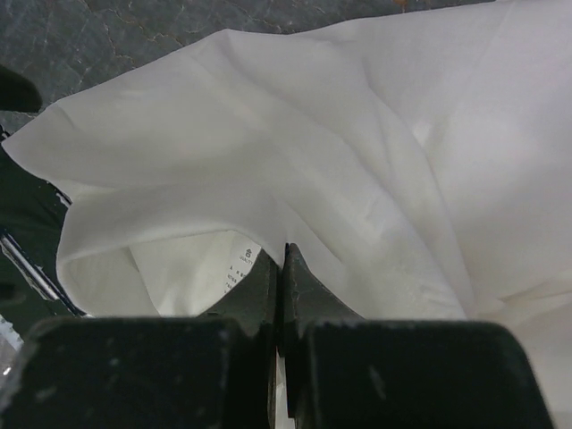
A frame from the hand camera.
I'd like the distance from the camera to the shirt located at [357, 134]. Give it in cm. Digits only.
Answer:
19.8
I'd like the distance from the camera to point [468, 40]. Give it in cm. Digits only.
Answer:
20.8
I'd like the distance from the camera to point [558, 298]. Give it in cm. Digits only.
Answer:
17.7
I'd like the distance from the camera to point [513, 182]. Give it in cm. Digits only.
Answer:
19.3
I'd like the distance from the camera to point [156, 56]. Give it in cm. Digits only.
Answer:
27.3
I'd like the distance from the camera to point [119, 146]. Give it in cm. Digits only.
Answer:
18.9
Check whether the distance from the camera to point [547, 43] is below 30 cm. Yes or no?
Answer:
yes
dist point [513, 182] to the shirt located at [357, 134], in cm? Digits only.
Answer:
9.1
